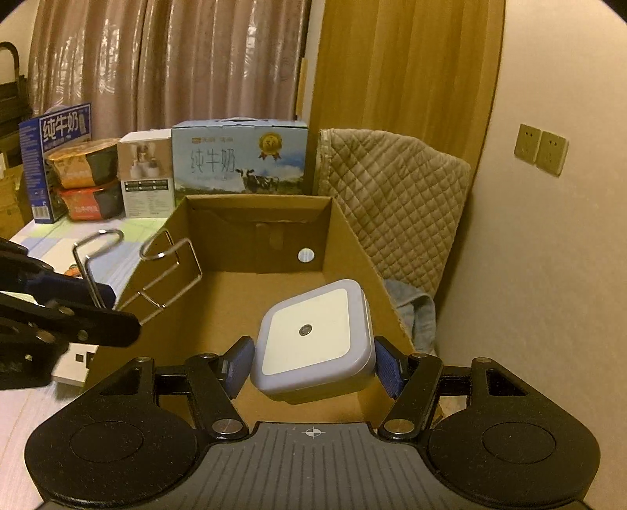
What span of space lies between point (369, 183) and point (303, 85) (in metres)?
0.500

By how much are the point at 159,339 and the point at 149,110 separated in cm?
142.9

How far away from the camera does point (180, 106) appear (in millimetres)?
1230

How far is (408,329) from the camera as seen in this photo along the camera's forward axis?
70.9cm

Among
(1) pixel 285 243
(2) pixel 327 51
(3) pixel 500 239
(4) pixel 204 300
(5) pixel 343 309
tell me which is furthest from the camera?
(3) pixel 500 239

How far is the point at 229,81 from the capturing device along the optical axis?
3.871ft

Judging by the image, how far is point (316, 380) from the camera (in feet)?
0.368

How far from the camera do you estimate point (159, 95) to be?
115.6cm

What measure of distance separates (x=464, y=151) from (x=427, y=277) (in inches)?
14.73

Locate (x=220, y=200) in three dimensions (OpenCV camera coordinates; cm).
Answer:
(-12.4, -9.5, 37.1)

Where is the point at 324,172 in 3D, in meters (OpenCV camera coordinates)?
(0.026, -0.225, 0.643)

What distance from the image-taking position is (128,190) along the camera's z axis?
522 millimetres

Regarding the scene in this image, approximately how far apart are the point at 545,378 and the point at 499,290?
10.32 inches

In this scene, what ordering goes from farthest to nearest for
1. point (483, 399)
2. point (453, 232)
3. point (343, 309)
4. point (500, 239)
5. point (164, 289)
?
point (453, 232) → point (500, 239) → point (164, 289) → point (343, 309) → point (483, 399)

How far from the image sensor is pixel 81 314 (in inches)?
3.61

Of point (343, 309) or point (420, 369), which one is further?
point (343, 309)

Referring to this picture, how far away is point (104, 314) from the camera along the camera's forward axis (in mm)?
104

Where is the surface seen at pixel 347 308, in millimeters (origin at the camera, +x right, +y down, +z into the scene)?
(16, 17, 133)

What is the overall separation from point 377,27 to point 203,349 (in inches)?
28.91

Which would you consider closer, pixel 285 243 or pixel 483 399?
pixel 483 399

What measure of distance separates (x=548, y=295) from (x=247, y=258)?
0.600 meters

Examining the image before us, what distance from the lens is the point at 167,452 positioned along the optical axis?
0.142 ft

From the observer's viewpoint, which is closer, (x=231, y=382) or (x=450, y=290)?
(x=231, y=382)
